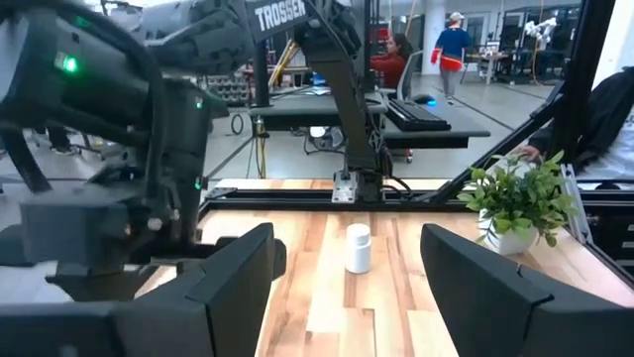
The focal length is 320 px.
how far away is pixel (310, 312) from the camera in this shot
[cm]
43.6 centimeters.
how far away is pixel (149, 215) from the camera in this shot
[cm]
17.5 centimeters.
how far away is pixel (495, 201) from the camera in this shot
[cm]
52.0 centimeters.
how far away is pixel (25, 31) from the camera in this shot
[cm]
14.8 centimeters.
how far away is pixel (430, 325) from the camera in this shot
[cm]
40.8 centimeters.
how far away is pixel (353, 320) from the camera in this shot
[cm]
42.1 centimeters.
